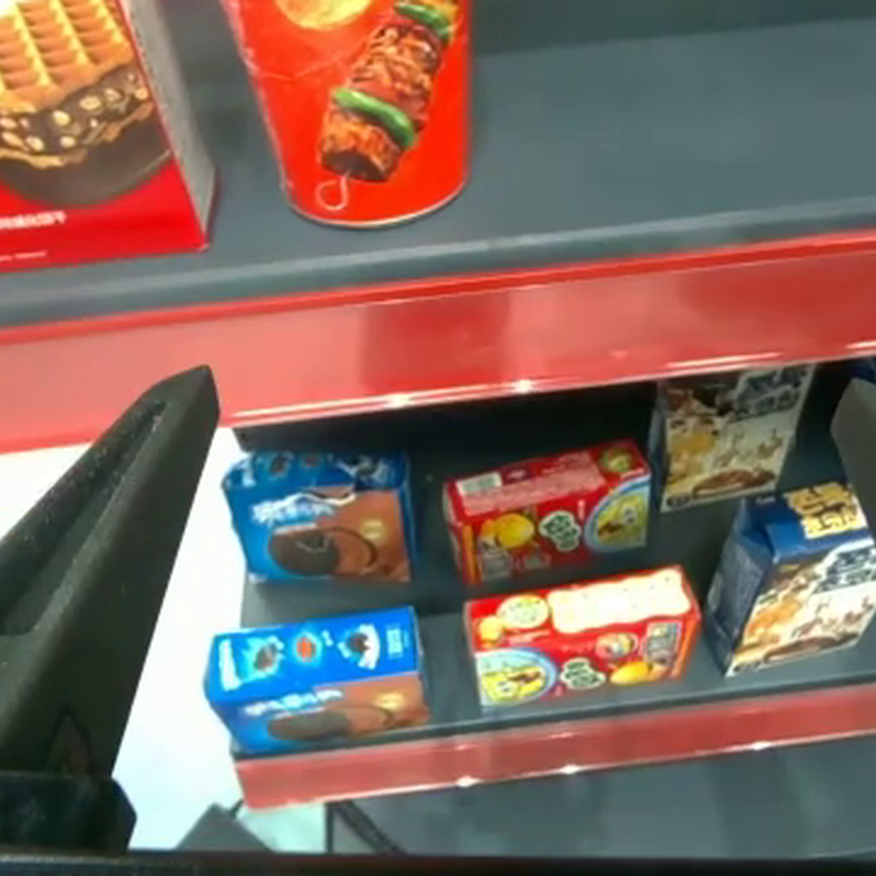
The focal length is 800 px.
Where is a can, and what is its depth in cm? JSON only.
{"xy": [356, 62], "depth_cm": 22.2}
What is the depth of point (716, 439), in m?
0.60
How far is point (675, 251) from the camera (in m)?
0.25
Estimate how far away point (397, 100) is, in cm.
23.2
